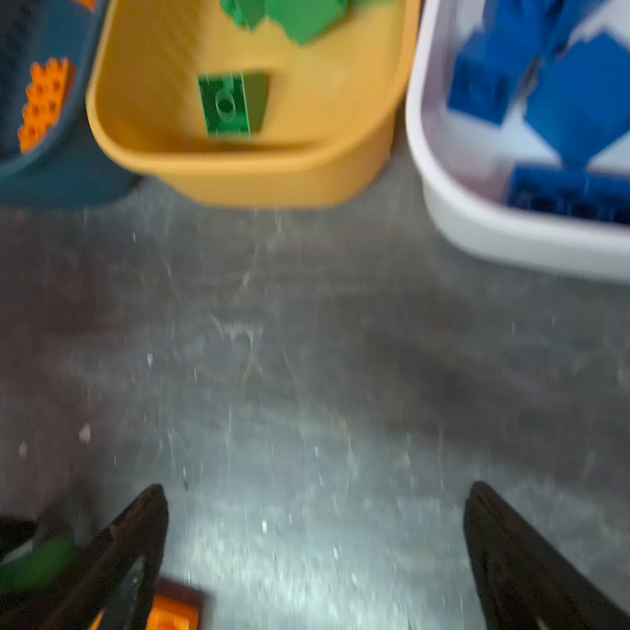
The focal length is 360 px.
**Looking through the camera, which side of the blue block at (598, 90) does the green block at (234, 93) not sit on, right or left?**
right

**If I draw an arrow from the gripper to the green block at (234, 93), does it point left or right?**
left

